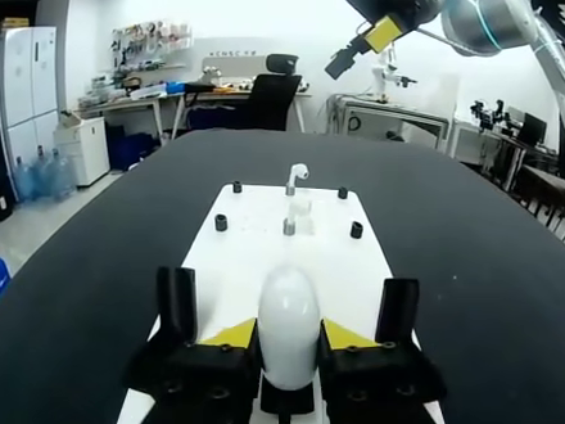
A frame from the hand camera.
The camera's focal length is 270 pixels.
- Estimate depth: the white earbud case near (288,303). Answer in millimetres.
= 105
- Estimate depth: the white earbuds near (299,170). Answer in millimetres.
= 292
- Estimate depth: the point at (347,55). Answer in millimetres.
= 297
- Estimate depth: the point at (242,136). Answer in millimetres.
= 594
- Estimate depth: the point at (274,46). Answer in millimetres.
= 2598
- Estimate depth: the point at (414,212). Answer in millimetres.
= 303
